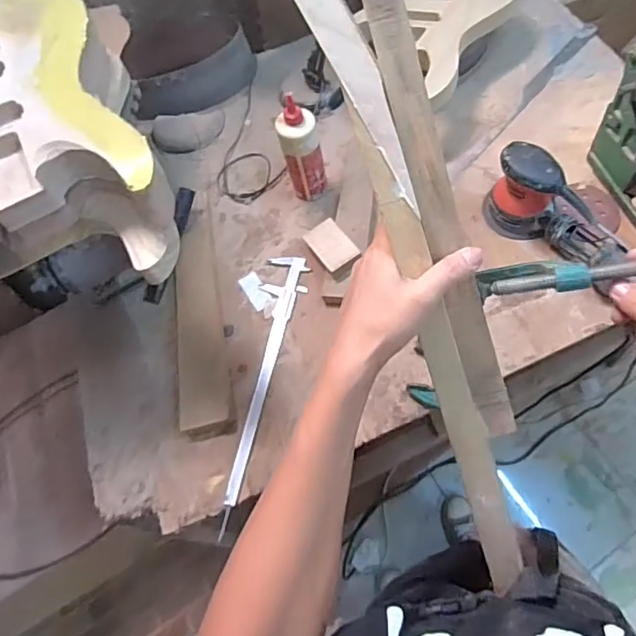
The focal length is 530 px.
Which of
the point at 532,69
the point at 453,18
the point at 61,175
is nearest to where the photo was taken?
the point at 61,175

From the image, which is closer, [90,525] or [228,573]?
[228,573]

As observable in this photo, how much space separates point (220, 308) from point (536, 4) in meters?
0.958

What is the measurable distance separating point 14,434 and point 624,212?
135.0cm

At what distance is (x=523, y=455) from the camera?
140.7 cm

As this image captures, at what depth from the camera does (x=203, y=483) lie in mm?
807

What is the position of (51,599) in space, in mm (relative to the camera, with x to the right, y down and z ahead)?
(-618, 643, 1446)

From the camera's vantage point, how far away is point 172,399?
85.6cm

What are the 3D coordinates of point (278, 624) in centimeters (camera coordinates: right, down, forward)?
(-2.2, 19.2, 37.8)

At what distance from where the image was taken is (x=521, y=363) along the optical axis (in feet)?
2.593

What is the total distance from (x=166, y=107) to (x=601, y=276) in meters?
0.932

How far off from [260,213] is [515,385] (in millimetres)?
734

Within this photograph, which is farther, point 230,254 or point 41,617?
point 41,617

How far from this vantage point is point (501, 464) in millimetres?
1405

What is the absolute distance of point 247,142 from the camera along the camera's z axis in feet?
3.477

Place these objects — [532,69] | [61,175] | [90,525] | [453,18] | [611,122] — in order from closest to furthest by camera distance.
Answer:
1. [61,175]
2. [611,122]
3. [453,18]
4. [532,69]
5. [90,525]

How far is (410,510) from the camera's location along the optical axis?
1.384 m

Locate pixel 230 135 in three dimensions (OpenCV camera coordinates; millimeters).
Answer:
(-178, -381, 1069)

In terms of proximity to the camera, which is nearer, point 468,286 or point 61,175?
point 468,286

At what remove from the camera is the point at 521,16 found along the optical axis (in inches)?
41.77

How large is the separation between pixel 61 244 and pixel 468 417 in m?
0.519

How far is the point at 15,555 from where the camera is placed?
3.860ft

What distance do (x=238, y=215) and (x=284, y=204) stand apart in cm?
8.7
